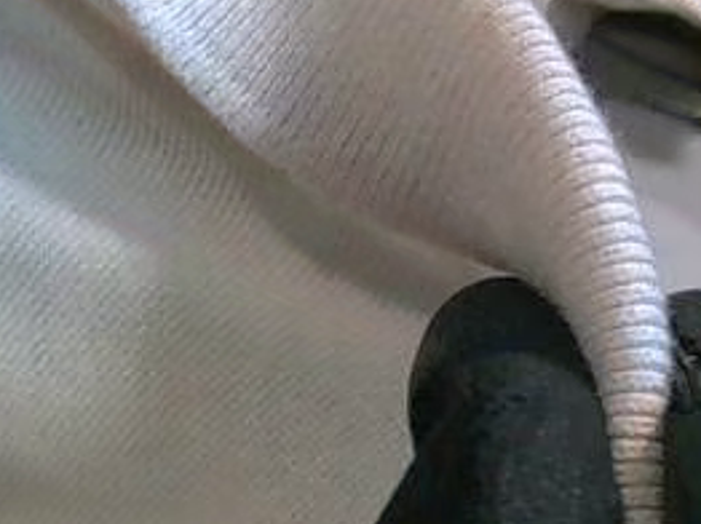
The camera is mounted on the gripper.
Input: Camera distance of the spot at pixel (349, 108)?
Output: ~9.4 cm.
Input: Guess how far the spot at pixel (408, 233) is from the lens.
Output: ~9.8 cm.
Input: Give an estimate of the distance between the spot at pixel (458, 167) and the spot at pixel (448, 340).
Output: ~1.6 cm.
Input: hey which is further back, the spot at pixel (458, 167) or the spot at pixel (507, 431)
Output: The spot at pixel (458, 167).
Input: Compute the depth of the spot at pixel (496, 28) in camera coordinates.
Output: ~8.3 cm.
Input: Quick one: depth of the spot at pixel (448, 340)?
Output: ~7.7 cm.
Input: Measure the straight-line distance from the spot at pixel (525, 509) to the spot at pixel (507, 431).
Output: ~0.6 cm.
